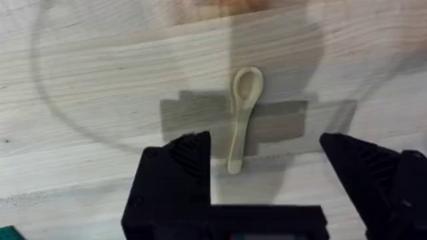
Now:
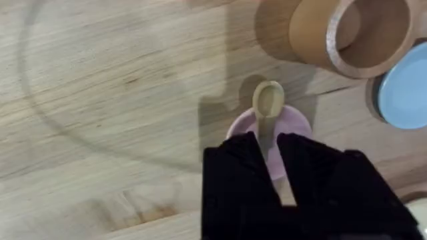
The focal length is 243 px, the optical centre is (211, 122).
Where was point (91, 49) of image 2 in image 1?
out of view
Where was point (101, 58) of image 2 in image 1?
out of view
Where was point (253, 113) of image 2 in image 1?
moved
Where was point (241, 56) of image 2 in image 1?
out of view
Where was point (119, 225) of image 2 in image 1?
[188, 12]
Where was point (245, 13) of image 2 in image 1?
out of view
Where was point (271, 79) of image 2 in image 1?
moved
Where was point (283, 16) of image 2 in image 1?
out of view
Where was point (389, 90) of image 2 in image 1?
out of view
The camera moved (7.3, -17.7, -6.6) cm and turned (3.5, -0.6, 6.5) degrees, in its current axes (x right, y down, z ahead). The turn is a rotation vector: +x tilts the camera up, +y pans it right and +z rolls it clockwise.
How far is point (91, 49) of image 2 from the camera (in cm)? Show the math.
In image 1: out of view, so can't triangulate
Depth by eye ≈ 18.6 cm
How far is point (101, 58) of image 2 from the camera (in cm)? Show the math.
In image 1: out of view, so can't triangulate
Depth by eye ≈ 18.9 cm
